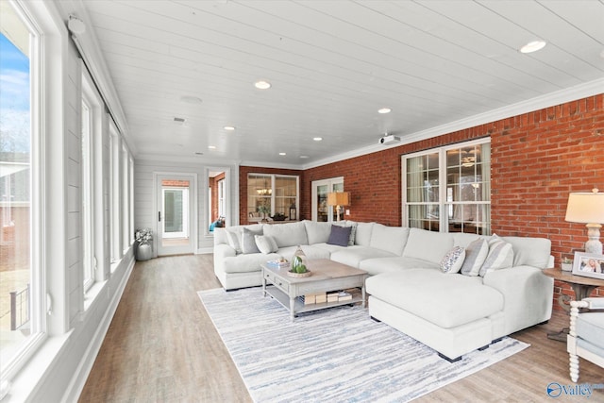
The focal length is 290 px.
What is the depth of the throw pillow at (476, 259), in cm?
307.6
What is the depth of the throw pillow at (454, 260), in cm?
317.2
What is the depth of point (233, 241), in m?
4.746
